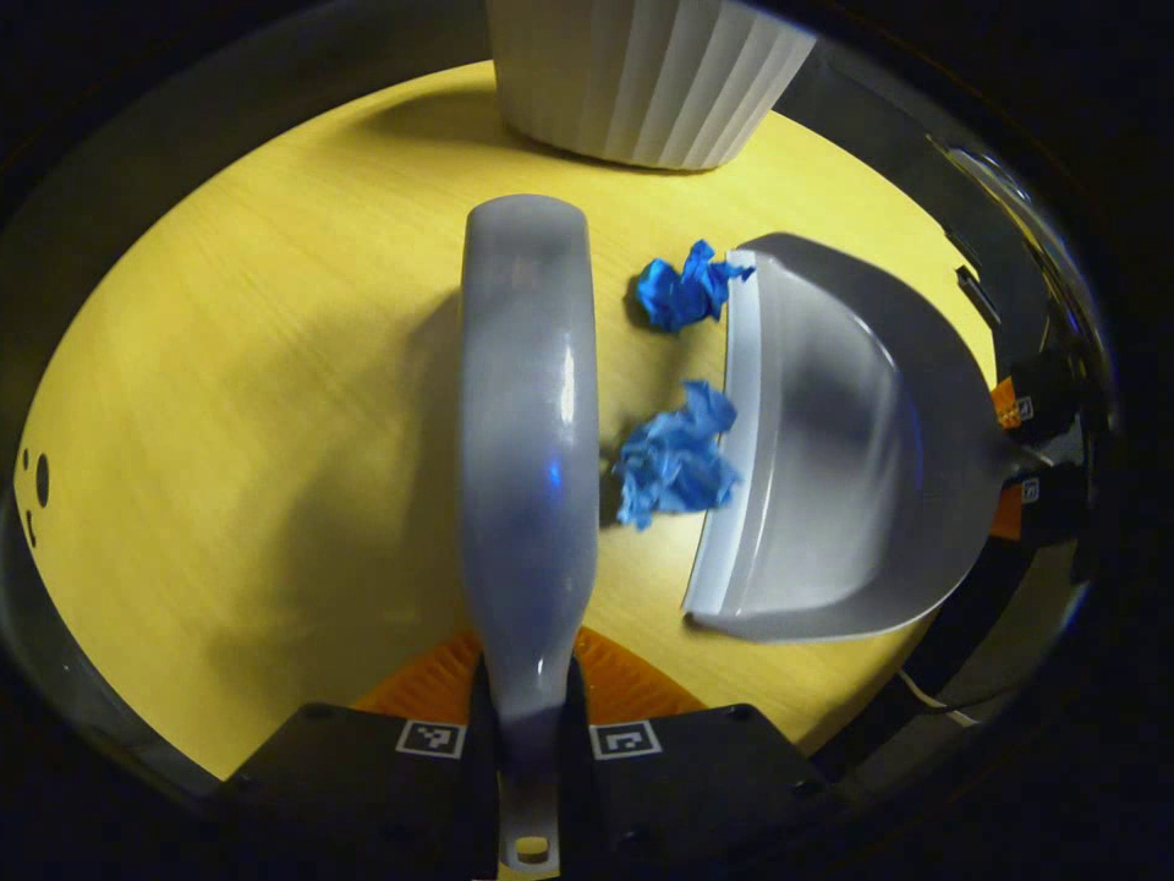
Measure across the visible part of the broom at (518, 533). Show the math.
Physical size ≈ 3.4 cm
Endpoints: (460, 533), (597, 533)
Apparent size = 597 - 460 = 137 px
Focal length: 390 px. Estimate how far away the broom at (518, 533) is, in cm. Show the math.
Depth = focal length × physical size / apparent size = 390 × 3.4 / 137 = 9.7 cm
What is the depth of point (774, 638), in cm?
12.2
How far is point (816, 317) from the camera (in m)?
0.170
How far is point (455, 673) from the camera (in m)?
0.098
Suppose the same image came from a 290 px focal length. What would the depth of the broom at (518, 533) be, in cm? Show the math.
Depth = focal length × physical size / apparent size = 290 × 3.4 / 137 = 7.2 cm
